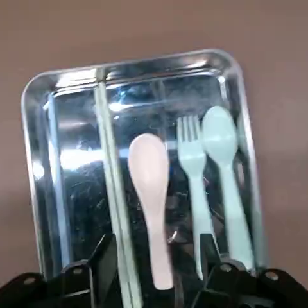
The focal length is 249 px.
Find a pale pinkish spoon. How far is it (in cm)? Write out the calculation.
Location: (150, 174)
Edge pixels: (147, 133), (152, 274)
Size in pixels = √((152 − 147)² + (274 − 133)²) = 141 px
True size ≈ 13.9 cm
Depth = focal length × true size / size in pixels = 249 × 13.9 / 141 = 24.5 cm
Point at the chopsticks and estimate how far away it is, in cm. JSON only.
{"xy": [111, 193], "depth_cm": 24.7}
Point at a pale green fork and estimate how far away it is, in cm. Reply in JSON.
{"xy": [192, 154], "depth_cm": 24.1}
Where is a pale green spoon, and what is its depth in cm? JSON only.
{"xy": [221, 137], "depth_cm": 23.8}
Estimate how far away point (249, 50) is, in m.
0.25
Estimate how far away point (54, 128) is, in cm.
25.2
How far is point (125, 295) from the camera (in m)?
0.24
